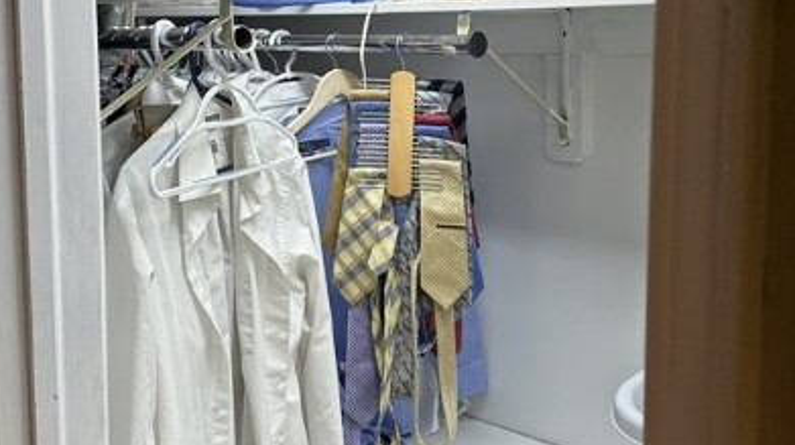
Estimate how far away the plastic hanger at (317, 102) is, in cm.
187.7
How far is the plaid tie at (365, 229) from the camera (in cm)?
181.2
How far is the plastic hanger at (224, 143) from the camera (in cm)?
148.6
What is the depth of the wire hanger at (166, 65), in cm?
140.4
